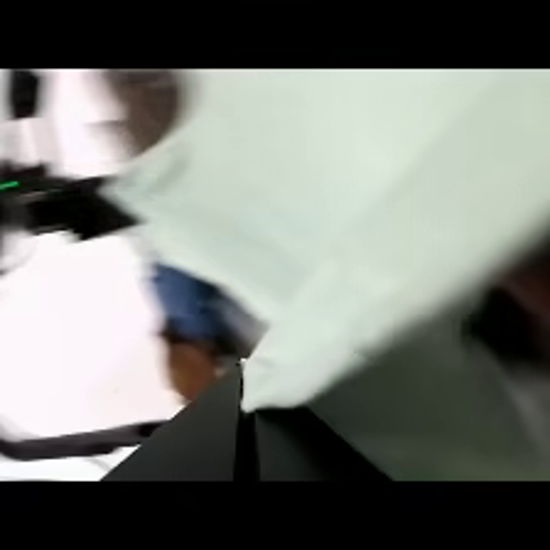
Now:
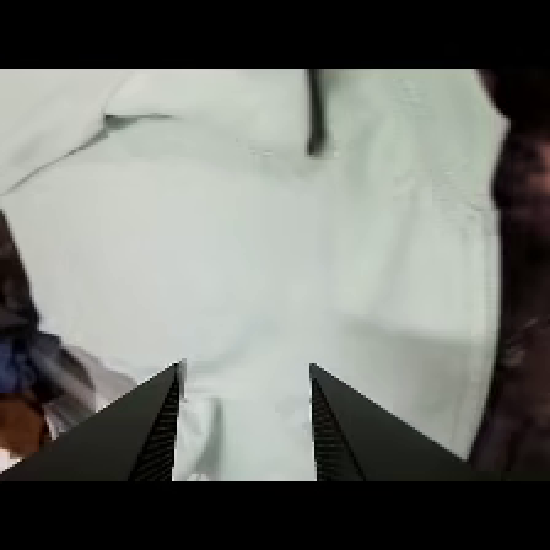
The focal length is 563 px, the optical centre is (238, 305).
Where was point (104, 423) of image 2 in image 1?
on the gripper
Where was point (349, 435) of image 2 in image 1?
on the gripper
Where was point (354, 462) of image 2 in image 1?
on the gripper
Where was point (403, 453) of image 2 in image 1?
on the gripper
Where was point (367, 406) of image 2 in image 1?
on the gripper
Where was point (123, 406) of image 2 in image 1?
on the gripper
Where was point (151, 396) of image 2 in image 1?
on the gripper
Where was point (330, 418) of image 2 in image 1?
on the gripper
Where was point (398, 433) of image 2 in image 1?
on the gripper
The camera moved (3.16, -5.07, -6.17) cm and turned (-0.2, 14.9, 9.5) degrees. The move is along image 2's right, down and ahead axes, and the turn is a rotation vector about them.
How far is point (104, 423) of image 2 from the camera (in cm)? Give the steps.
Same point in image 1: it moves with the camera, so can't triangulate
Depth by eye ≈ 12.1 cm
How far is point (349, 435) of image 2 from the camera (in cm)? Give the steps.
Same point in image 1: it moves with the camera, so can't triangulate
Depth by eye ≈ 12.4 cm
